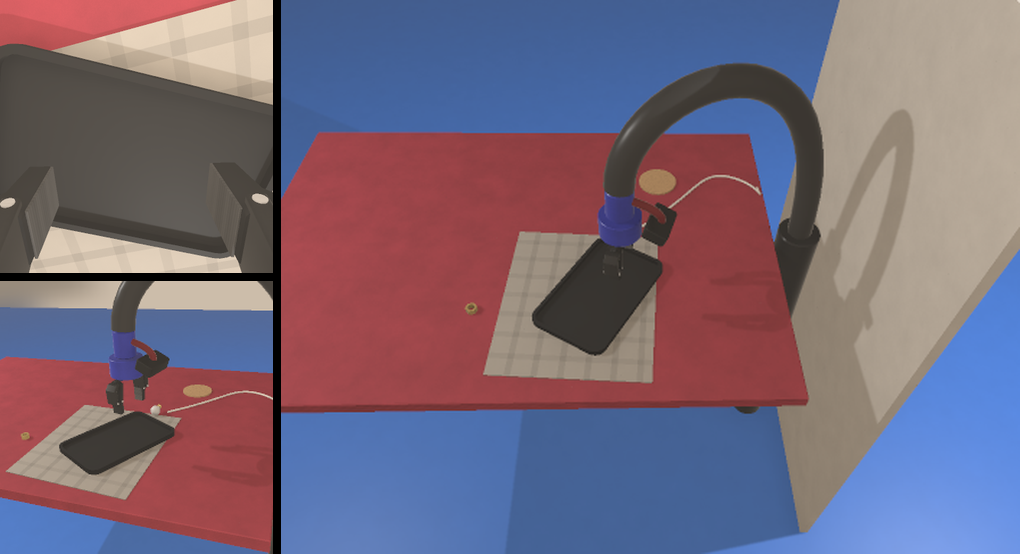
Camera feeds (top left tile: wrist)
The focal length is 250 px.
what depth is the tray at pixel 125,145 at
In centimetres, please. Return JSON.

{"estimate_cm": 21.8}

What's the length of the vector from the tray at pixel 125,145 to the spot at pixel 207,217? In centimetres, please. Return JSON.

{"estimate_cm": 11.1}

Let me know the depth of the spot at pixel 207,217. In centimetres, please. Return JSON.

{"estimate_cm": 25.0}

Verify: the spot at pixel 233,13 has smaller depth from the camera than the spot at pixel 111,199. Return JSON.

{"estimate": true}

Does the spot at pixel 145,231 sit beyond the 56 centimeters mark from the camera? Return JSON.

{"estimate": false}

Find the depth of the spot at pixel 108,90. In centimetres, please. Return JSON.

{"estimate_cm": 20.0}

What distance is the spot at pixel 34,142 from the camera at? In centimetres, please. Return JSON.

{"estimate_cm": 21.3}

